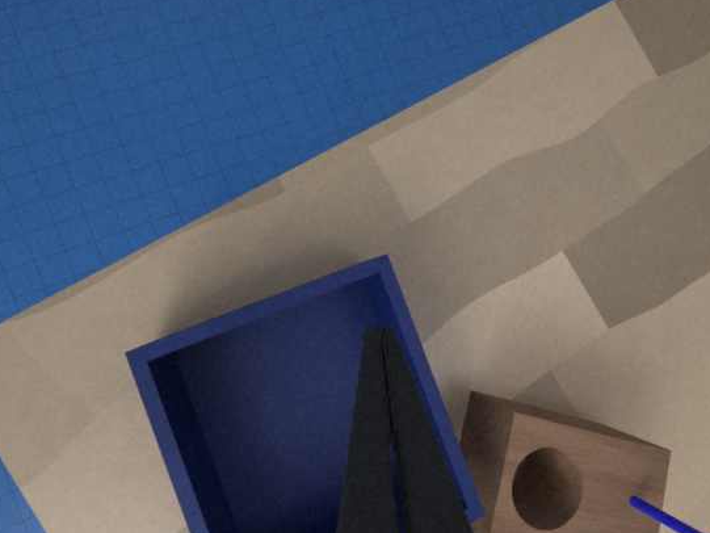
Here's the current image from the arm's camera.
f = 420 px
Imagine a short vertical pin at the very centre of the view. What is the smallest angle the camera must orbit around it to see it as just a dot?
12°.
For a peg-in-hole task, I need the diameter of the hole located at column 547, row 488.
3.6 cm.
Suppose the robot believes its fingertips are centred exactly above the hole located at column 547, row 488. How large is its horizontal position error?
12.0 cm.
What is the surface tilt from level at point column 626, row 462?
0°.
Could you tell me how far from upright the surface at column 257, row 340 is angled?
90°.
